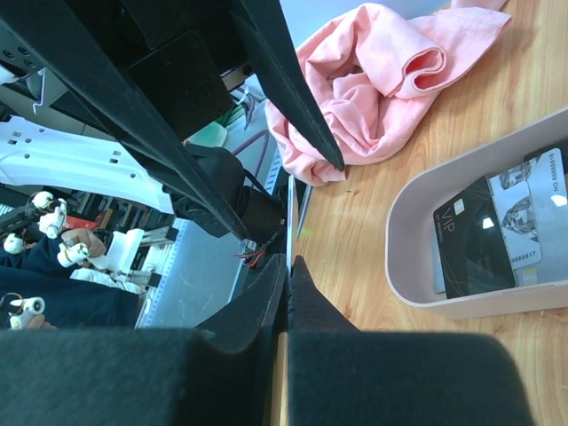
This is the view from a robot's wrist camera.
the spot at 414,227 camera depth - 11.6 inches.
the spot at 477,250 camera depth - 9.7 inches.
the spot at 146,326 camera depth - 32.3 inches.
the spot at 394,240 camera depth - 11.1 inches.
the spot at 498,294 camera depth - 7.7 inches.
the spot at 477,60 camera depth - 11.9 inches.
